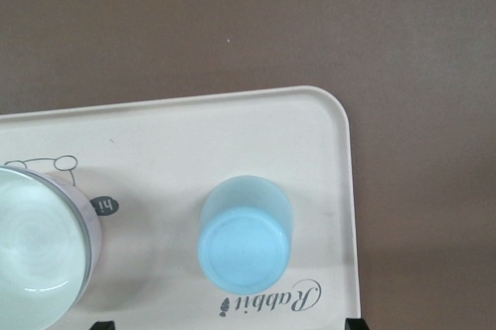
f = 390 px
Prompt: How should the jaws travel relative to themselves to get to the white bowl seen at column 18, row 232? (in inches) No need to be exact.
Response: 7 inches to the left; 0 inches up; 5 inches forward.

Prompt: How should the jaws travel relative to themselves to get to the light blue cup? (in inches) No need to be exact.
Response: 0 inches to the right; 1 inch up; 3 inches forward.

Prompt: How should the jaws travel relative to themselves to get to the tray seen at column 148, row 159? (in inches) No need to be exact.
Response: 3 inches to the left; 3 inches up; 6 inches forward.

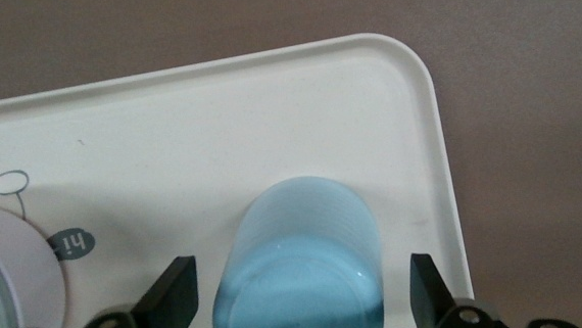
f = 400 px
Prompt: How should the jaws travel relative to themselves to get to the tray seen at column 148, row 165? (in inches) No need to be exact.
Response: 3 inches to the left; 1 inch up; 2 inches forward.

